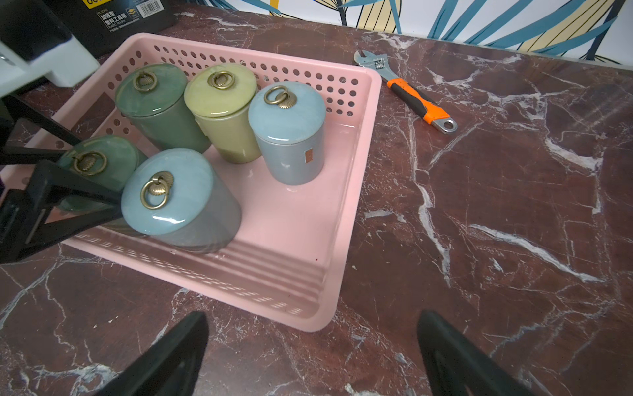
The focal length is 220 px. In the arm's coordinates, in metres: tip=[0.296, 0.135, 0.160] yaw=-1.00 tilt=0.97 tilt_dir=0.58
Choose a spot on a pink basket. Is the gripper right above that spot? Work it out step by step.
Pink basket: at (275, 274)
Where the gripper would land: (314, 323)
Error right in the image ≈ -0.044 m
Error up in the image ≈ 0.045 m
Image right, in the arm's axes = (cos(yaw), sin(yaw)) = (cos(-1.00), sin(-1.00)) = (0.540, -0.841)
Image up, in the arm's axes = (-sin(yaw), cos(yaw)) = (0.841, 0.540)
Move = error right × image right + error up × image up = -0.044 × (0.540, -0.841) + 0.045 × (0.841, 0.540) = (0.014, 0.061) m
Target = tip + move = (0.296, 0.135) + (0.014, 0.061) = (0.310, 0.196) m
Distance to move = √(0.014² + 0.061²) = 0.063 m
Lined up (within 0.02 m)? 0.063 ≥ 0.02, so no
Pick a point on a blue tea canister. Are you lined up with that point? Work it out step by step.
Blue tea canister: at (179, 204)
Where the gripper would land: (314, 323)
Error right in the image ≈ -0.112 m
Error up in the image ≈ 0.080 m
Image right, in the arm's axes = (cos(yaw), sin(yaw)) = (cos(-1.00), sin(-1.00)) = (0.540, -0.841)
Image up, in the arm's axes = (-sin(yaw), cos(yaw)) = (0.841, 0.540)
Move = error right × image right + error up × image up = -0.112 × (0.540, -0.841) + 0.080 × (0.841, 0.540) = (0.007, 0.137) m
Target = tip + move = (0.296, 0.135) + (0.007, 0.137) = (0.303, 0.272) m
Distance to move = √(0.007² + 0.137²) = 0.137 m
Lined up (within 0.02 m)? 0.137 ≥ 0.02, so no
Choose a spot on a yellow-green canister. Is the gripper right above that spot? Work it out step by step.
Yellow-green canister: at (221, 91)
Where the gripper would land: (314, 323)
Error right in the image ≈ -0.096 m
Error up in the image ≈ 0.196 m
Image right, in the arm's axes = (cos(yaw), sin(yaw)) = (cos(-1.00), sin(-1.00)) = (0.540, -0.841)
Image up, in the arm's axes = (-sin(yaw), cos(yaw)) = (0.841, 0.540)
Move = error right × image right + error up × image up = -0.096 × (0.540, -0.841) + 0.196 × (0.841, 0.540) = (0.113, 0.187) m
Target = tip + move = (0.296, 0.135) + (0.113, 0.187) = (0.409, 0.322) m
Distance to move = √(0.113² + 0.187²) = 0.218 m
Lined up (within 0.02 m)? 0.218 ≥ 0.02, so no
